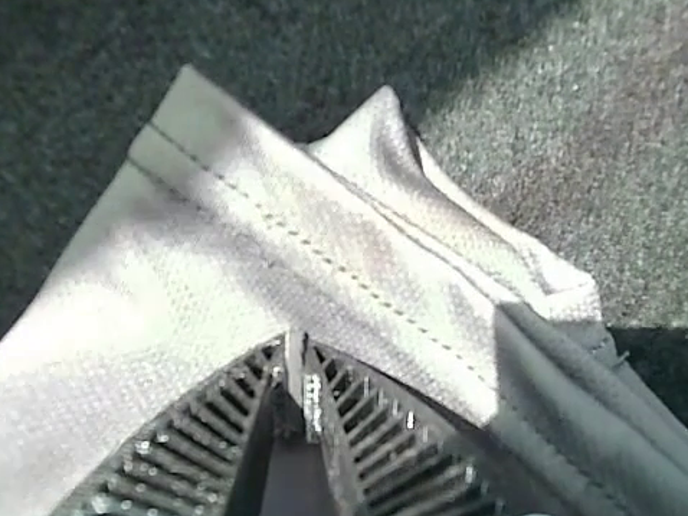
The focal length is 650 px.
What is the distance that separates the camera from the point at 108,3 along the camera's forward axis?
134mm

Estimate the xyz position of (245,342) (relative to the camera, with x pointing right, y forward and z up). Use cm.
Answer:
(-2.0, 13.4, -1.7)

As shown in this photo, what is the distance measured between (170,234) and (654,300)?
0.100 m

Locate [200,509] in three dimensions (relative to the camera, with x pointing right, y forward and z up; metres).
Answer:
(-0.019, 0.087, -0.033)

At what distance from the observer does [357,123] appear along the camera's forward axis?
133mm

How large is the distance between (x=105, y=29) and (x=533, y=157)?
0.090 metres

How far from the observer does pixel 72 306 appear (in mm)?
140

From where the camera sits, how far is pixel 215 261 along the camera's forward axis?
133mm

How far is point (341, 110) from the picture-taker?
0.439 feet

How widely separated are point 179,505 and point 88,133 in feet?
0.266

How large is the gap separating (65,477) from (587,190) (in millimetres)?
121

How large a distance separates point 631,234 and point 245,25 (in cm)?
8.9

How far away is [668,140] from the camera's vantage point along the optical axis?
131mm

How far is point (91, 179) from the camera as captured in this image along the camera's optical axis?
137 millimetres

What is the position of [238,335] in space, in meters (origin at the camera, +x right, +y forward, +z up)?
(-0.022, 0.134, -0.016)

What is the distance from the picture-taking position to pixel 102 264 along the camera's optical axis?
140 mm

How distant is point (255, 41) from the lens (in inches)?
5.24

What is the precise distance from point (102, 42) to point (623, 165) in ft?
0.354
